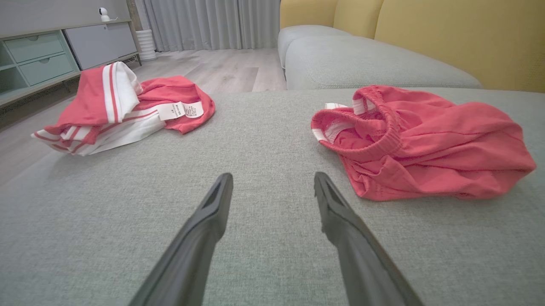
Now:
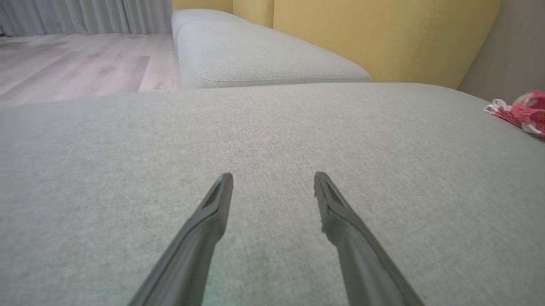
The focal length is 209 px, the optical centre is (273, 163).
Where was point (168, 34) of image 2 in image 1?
[273, 48]
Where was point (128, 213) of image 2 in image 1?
[314, 139]
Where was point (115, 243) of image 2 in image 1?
[312, 149]
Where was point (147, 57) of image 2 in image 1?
[256, 68]
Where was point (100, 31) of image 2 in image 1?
[220, 47]
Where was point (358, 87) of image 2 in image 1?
[463, 91]
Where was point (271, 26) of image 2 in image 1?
[373, 37]
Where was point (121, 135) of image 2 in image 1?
[293, 109]
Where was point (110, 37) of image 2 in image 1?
[228, 52]
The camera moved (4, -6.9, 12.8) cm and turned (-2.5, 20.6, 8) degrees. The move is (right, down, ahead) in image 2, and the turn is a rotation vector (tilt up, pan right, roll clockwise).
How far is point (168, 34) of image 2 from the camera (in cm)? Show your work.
Match in image 1: (273, 48)
Lens distortion: small
Without the rotation = (273, 48) rotated by (2.5, -20.6, -8) degrees = (174, 32)
Parallax in x = 174 - 168 = 6 px, too small to triangulate
Depth by eye ~ 280.0 cm
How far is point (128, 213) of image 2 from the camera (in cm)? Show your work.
Match in image 1: (314, 139)
Lens distortion: small
Without the rotation = (314, 139) rotated by (2.5, -20.6, -8) degrees = (234, 129)
Parallax in x = 234 - 128 = 106 px
Pixels from centre = 234 - 273 = -39 px
Depth = (focal length * move right - pixels from centre * move ahead) / parallax = (209 * 4 - (-39) * 12.8) / 106 = (836 - (-499.2)) / 106 = 1335.2 / 106 = 12.6 cm
